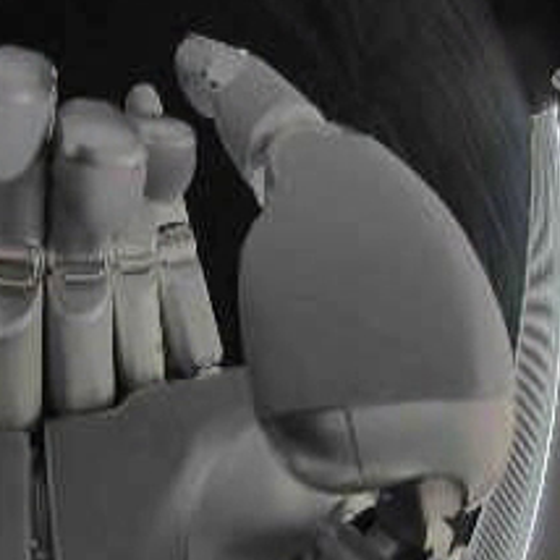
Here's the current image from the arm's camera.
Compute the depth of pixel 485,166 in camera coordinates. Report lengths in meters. The depth is 1.67 metres.
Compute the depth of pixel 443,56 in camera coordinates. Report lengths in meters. The depth is 1.43 metres.
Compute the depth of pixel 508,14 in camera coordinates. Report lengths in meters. The depth is 2.07 metres.
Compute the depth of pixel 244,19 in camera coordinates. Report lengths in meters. The depth is 0.76 metres.
